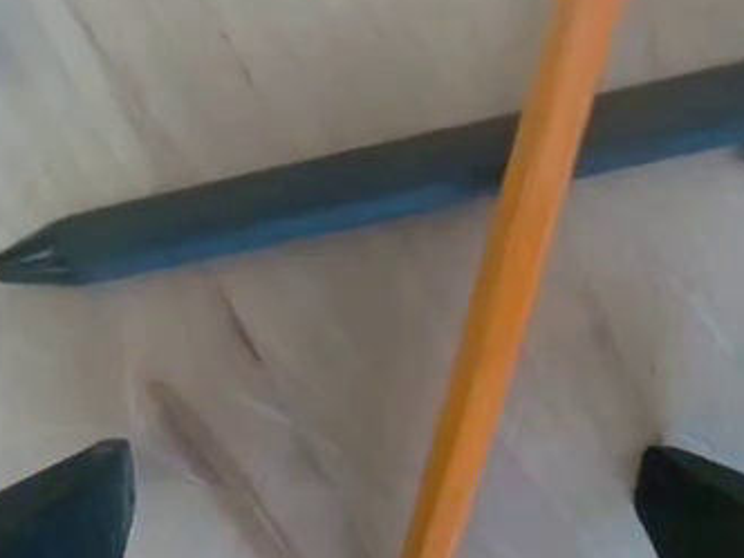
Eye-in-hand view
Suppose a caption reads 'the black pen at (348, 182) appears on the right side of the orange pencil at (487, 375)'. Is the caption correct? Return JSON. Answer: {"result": "no"}
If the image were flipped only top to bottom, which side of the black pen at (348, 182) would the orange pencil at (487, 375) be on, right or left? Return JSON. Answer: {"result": "right"}
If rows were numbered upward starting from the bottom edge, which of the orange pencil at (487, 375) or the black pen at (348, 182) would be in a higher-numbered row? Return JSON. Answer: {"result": "the black pen"}
